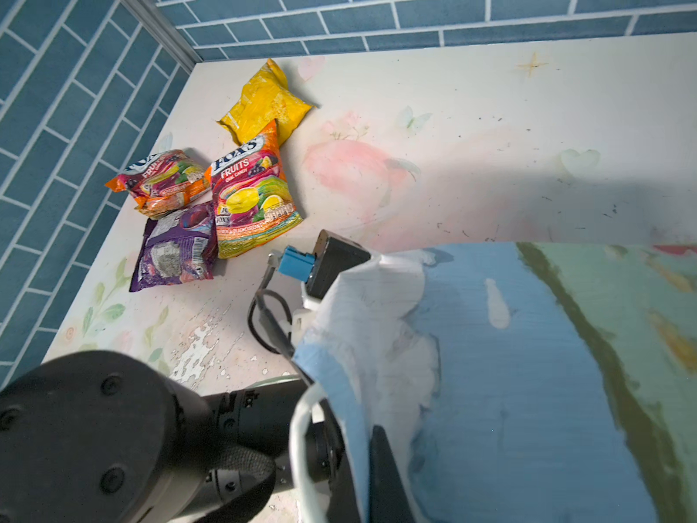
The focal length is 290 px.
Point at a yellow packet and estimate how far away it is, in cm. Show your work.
Location: (266, 102)
Edges: (237, 144), (288, 87)
Span in pixels = sqrt((288 - 237)**2 + (144 - 87)**2) = 76 px
True span ~ 11.3 cm
Distance = focal length * true span / span in pixels = 290 * 11.3 / 76 = 43.1 cm
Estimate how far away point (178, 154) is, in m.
0.479
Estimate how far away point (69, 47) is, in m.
0.491
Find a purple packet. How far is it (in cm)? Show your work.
Location: (176, 246)
Edges: (166, 215), (177, 284)
Span in pixels = sqrt((177 - 166)**2 + (284 - 215)**2) = 70 px
True span ~ 10.1 cm
Distance = focal length * true span / span in pixels = 290 * 10.1 / 70 = 41.8 cm
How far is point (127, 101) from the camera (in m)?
0.574
